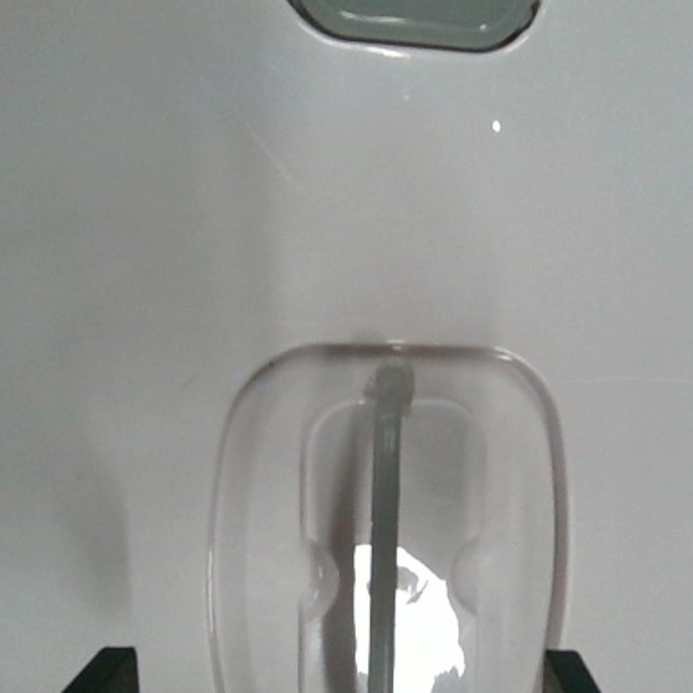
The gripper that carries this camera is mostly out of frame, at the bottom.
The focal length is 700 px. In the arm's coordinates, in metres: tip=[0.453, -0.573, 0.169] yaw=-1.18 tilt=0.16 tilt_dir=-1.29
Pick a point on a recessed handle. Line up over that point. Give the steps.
Recessed handle: at (390, 600)
Going straight down, the gripper lands at: (332, 651)
Error right in the image ≈ 0.015 m
Error up in the image ≈ 0.013 m
Image right, in the arm's axes = (cos(yaw), sin(yaw)) = (cos(-1.18), sin(-1.18)) = (0.381, -0.925)
Image up, in the arm's axes = (-sin(yaw), cos(yaw)) = (0.925, 0.381)
Move = error right × image right + error up × image up = 0.015 × (0.381, -0.925) + 0.013 × (0.925, 0.381) = (0.018, -0.009) m
Target = tip + move = (0.453, -0.573) + (0.018, -0.009) = (0.471, -0.582) m
Length of the move = √(0.018² + (-0.009)²) = 0.02012 m
Lined up to begin with (within 0.02 m)? 0.02012 ≥ 0.02, so no
